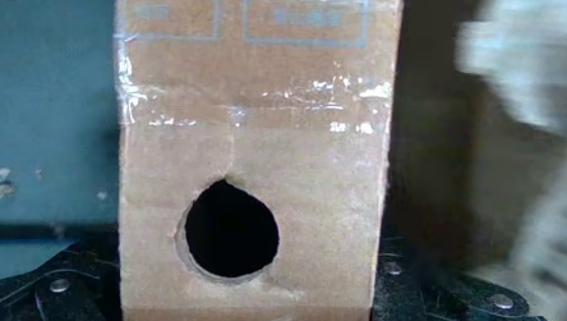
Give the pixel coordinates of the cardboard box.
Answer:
(258, 132)

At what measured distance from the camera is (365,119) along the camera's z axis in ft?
0.332

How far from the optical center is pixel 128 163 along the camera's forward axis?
0.099m

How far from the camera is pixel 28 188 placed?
253 mm

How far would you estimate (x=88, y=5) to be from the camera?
249 mm

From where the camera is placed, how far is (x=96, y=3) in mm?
250

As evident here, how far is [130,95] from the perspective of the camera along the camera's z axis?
97 mm

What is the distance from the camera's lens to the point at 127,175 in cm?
10.0

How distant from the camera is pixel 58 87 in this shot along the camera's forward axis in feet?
0.823
